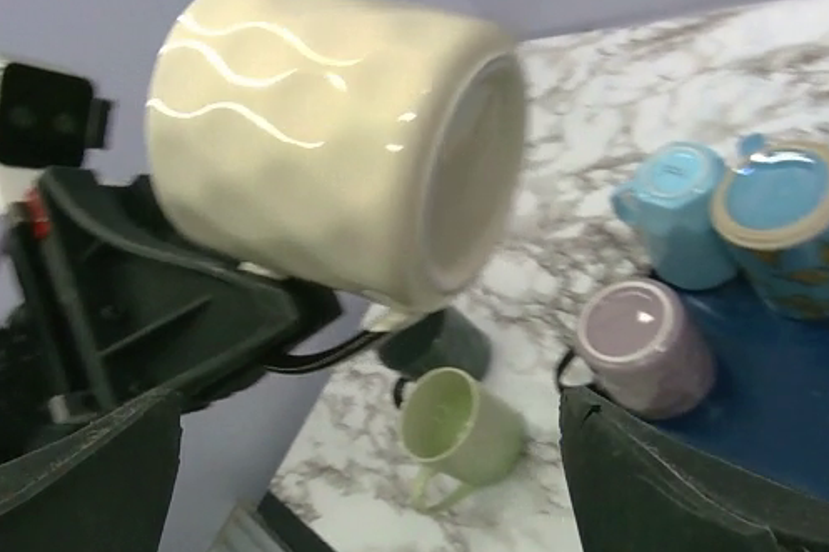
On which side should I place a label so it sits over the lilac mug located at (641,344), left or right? right
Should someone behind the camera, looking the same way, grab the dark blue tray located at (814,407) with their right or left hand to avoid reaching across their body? right
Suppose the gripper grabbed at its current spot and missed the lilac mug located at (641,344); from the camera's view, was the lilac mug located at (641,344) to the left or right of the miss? right
